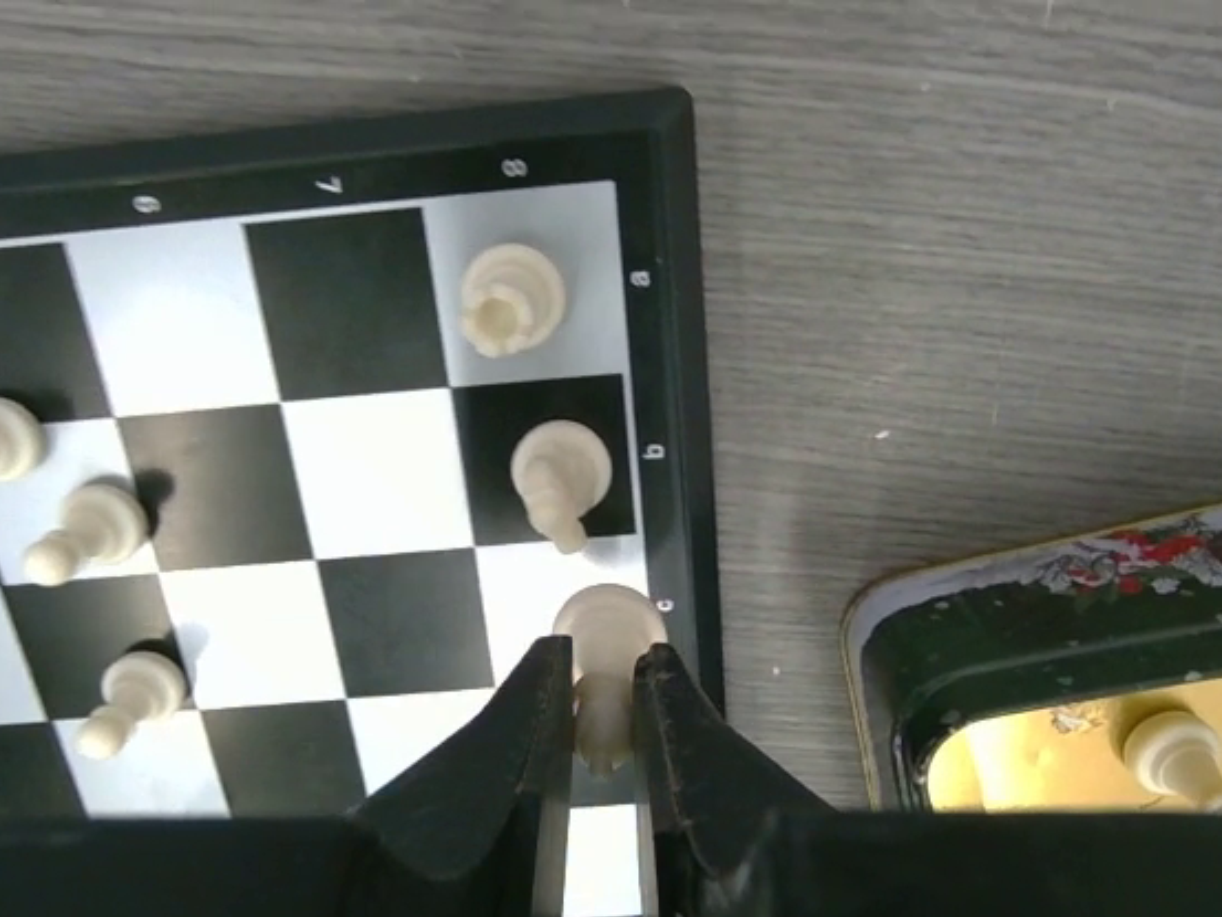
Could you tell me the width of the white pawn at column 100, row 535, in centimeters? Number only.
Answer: 2.1
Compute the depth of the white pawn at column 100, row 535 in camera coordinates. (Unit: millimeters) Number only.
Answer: 174
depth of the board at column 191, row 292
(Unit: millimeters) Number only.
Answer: 168
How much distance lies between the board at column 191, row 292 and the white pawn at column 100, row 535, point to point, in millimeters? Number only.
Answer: 47
